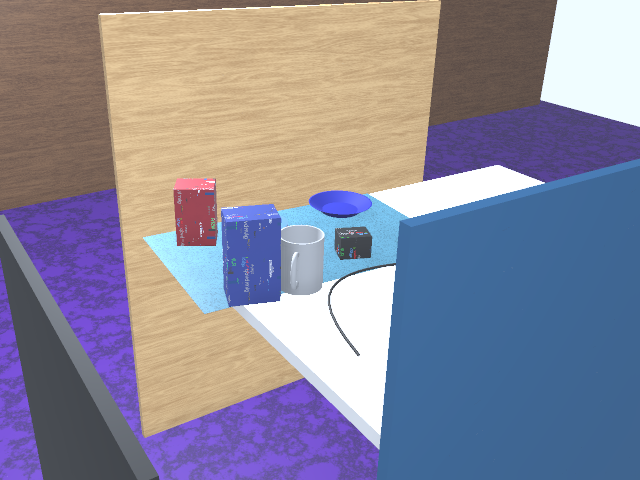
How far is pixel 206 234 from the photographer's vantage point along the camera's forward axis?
1407mm

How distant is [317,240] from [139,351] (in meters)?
0.866

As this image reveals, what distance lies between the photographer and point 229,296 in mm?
1188

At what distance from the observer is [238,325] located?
2.065 metres

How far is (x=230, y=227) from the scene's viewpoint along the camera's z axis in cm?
113.2

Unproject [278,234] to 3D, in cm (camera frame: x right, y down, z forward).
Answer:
(-7.2, -1.0, 116.2)

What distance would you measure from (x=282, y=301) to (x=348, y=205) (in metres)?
0.479

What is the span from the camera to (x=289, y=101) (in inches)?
73.43

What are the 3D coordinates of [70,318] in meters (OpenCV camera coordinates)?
(-0.972, 0.306, 2.610)

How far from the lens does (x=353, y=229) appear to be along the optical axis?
1399mm

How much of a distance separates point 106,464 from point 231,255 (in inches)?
17.47

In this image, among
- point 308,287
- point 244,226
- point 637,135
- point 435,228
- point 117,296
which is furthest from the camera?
point 637,135

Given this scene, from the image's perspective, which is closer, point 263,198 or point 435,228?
point 435,228

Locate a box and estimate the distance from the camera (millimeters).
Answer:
[353, 243], 1368 millimeters

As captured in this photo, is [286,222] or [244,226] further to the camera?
[286,222]

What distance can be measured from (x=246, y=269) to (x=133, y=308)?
2.538 feet

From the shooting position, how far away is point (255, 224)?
114.2 centimetres

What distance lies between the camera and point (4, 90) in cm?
333.0
